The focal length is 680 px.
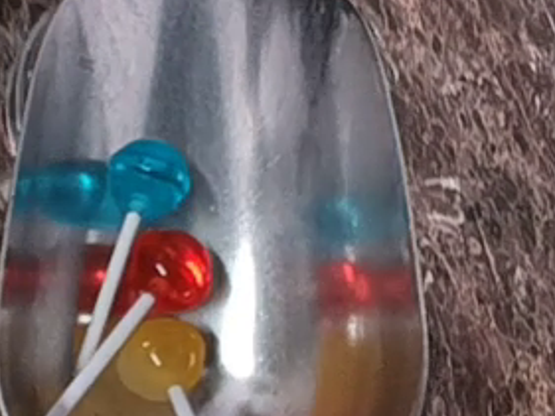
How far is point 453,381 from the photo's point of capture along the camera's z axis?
0.29 meters

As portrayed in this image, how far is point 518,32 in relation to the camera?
14.45 inches

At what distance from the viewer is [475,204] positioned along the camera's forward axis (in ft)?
1.04

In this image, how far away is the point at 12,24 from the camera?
0.22m

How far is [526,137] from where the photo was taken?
35.0 centimetres

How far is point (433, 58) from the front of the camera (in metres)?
0.32

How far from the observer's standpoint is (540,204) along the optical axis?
0.35m

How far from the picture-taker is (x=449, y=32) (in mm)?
333

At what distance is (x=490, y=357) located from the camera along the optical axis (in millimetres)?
305
